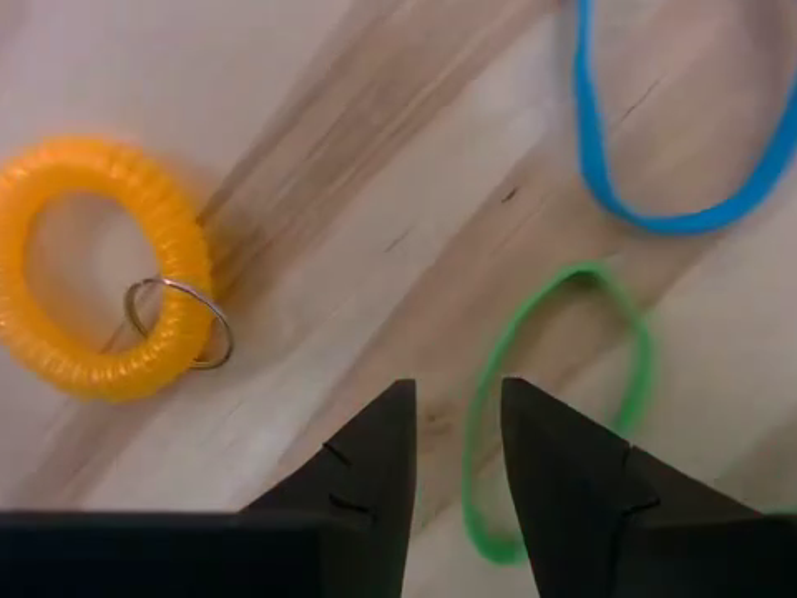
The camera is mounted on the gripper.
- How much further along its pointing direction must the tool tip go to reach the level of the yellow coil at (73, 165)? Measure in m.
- That'd be 0.009m.
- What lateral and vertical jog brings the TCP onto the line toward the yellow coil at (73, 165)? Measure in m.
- You'd go 0.075m left and 0.045m up.
